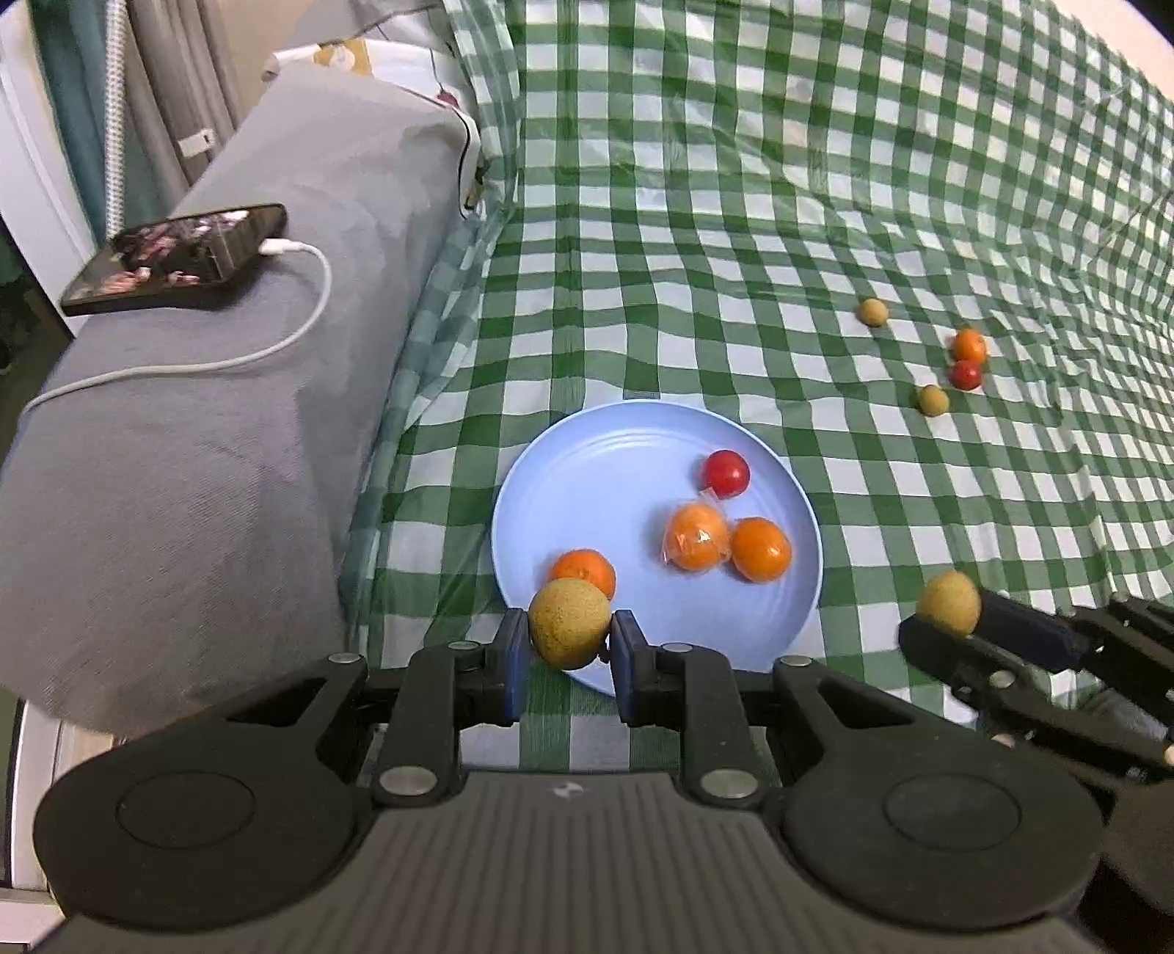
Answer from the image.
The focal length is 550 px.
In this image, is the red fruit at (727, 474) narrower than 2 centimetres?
No.
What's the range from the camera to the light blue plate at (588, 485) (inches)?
13.6 inches.
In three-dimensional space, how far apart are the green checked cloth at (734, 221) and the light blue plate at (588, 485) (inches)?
14.8 inches.
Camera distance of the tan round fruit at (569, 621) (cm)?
13.5 centimetres.
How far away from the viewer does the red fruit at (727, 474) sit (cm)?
33.6 centimetres.
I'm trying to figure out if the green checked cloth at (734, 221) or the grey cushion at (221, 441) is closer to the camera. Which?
The grey cushion.
